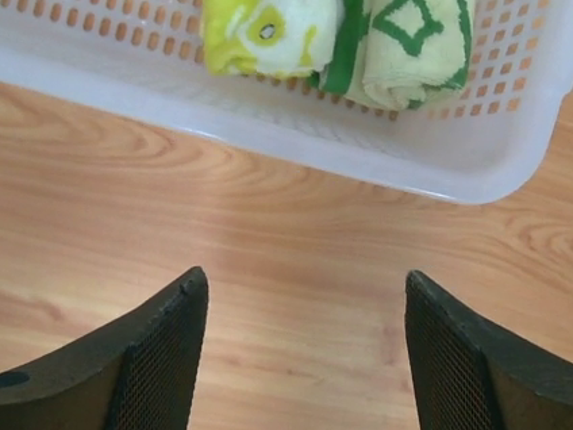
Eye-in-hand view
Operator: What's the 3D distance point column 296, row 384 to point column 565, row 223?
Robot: around 20.9 centimetres
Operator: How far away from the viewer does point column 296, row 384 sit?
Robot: around 33.6 centimetres
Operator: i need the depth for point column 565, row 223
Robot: around 34.7 centimetres
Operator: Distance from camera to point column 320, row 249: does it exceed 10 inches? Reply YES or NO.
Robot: YES
